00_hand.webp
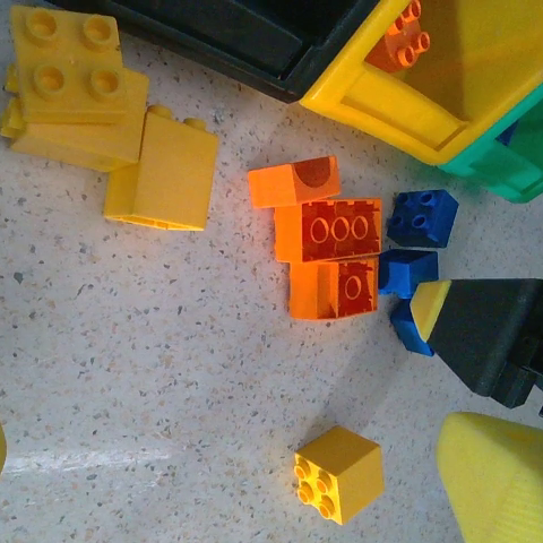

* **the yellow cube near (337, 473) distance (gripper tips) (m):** 0.17
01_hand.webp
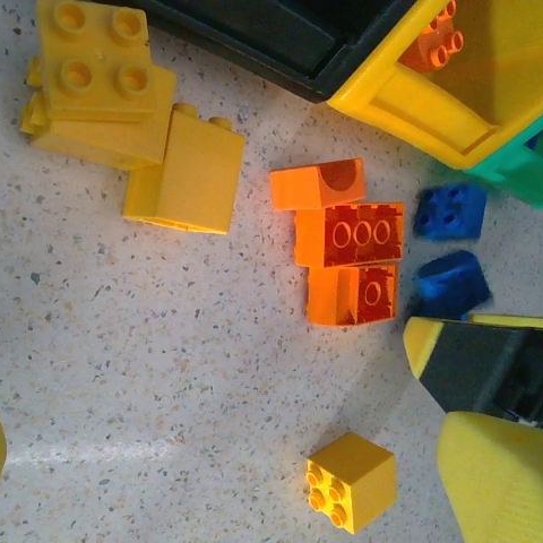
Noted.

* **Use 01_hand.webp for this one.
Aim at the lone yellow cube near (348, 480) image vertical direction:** down
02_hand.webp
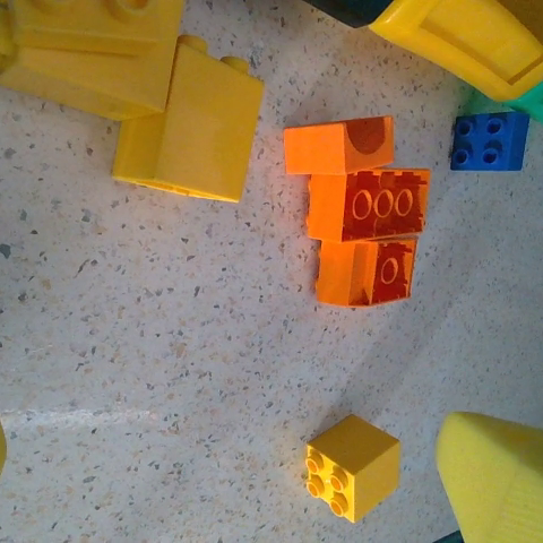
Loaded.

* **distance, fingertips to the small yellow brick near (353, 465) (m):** 0.16
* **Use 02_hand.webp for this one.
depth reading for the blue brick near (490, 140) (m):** 0.25
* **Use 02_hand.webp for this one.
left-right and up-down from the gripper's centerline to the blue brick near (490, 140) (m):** right: 0.15, up: 0.03
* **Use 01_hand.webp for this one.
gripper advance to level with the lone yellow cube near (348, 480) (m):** 0.09
